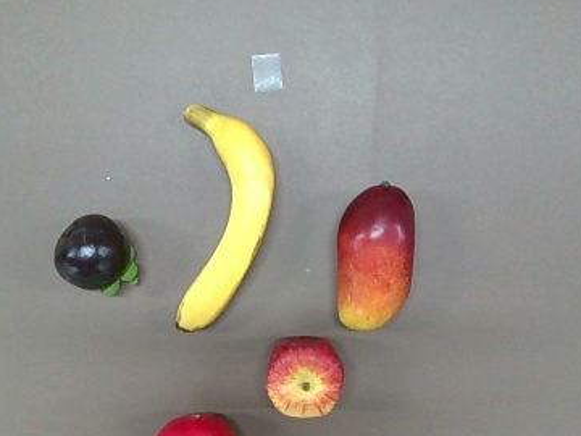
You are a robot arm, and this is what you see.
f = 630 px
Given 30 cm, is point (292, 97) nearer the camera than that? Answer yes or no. No.
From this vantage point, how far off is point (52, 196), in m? 0.551 m.
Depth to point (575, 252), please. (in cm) 54.5 cm.
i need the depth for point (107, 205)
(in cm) 55.0 cm.
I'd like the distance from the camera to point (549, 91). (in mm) 539 mm.
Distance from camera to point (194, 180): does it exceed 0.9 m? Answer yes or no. No.
